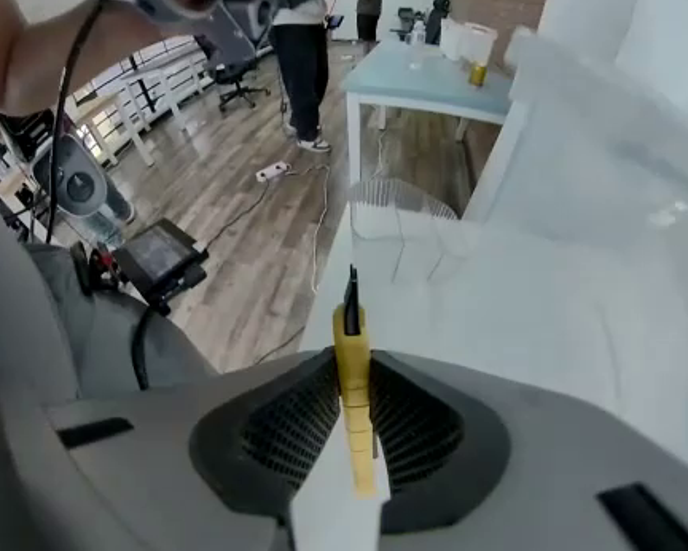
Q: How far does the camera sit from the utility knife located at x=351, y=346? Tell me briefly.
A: That's 0.1 m.
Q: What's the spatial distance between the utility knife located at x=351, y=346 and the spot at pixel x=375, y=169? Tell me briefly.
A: Just about 1.6 m.
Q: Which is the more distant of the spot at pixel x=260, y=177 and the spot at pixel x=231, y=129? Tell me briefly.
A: The spot at pixel x=231, y=129 is the more distant one.
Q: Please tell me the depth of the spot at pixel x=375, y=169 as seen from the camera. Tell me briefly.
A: The depth is 1.5 m.
